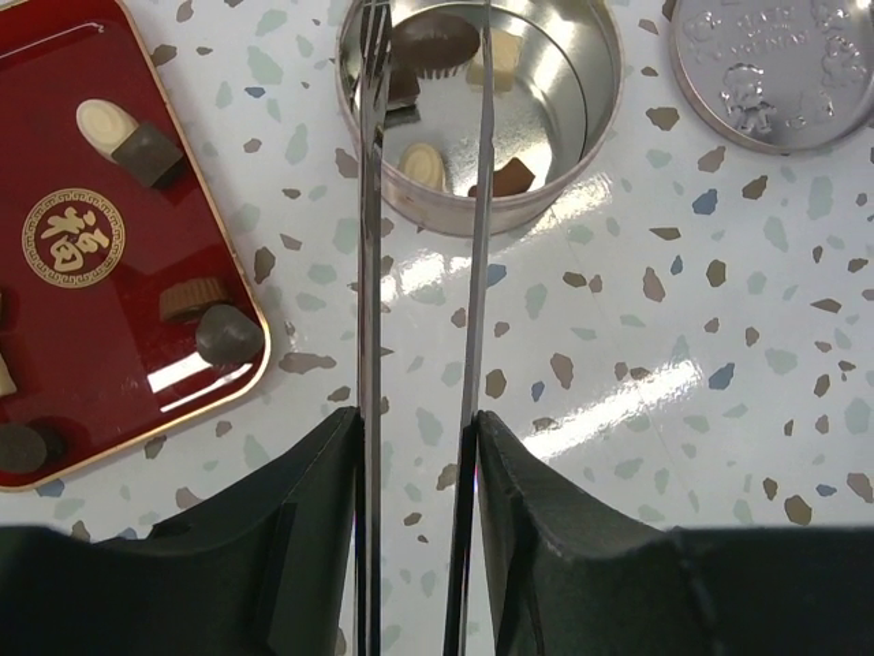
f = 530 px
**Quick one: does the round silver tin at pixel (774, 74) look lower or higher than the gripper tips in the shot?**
higher

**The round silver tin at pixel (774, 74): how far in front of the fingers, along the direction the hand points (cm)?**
24.4 cm

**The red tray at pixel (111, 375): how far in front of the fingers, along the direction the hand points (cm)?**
9.6 cm

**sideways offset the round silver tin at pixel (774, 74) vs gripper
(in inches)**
8.2 in to the right

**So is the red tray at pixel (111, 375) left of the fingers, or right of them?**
left

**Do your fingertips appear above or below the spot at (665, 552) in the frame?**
above

